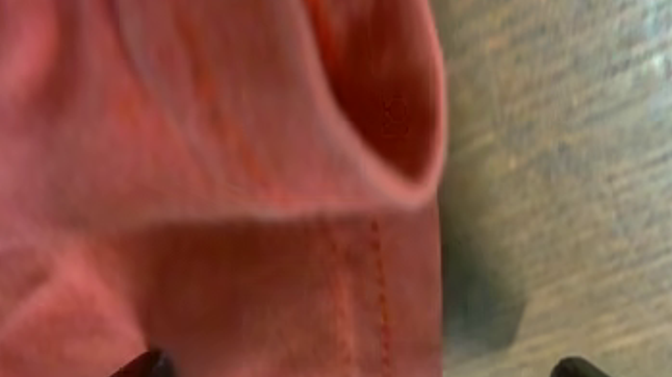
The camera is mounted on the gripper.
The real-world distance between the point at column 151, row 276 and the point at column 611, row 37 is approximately 7.0 cm.
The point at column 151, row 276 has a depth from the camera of 9.1 cm.
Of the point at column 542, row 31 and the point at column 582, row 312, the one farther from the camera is the point at column 582, row 312.
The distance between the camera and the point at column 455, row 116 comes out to 8.4 cm.
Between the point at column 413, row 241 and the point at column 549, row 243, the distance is 2.4 cm.
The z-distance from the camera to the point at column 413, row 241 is 8.6 cm.
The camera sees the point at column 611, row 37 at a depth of 7.6 cm.
